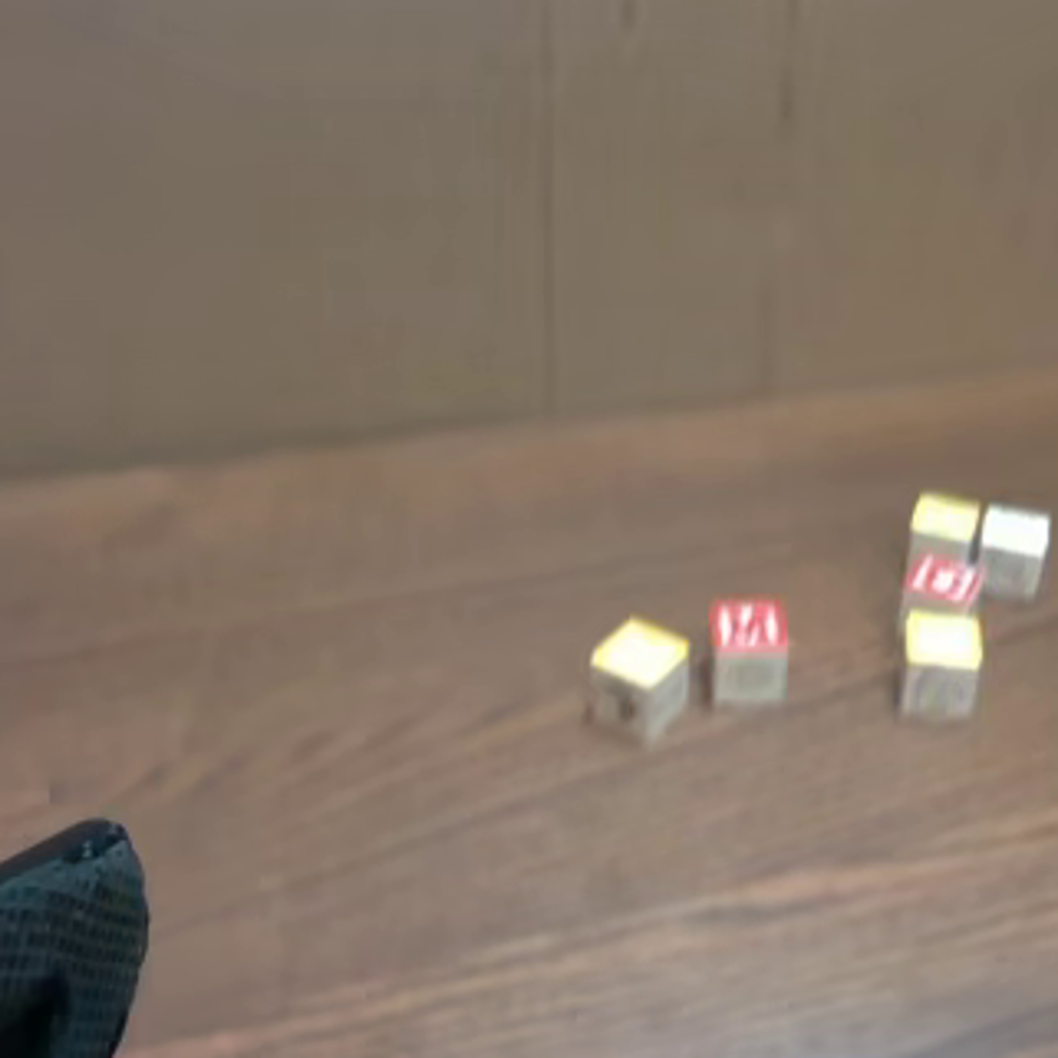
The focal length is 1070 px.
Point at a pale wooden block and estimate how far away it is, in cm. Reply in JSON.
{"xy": [641, 654], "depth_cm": 43.5}
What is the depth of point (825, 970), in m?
0.347
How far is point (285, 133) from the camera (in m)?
0.560
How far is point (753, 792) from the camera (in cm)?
41.3
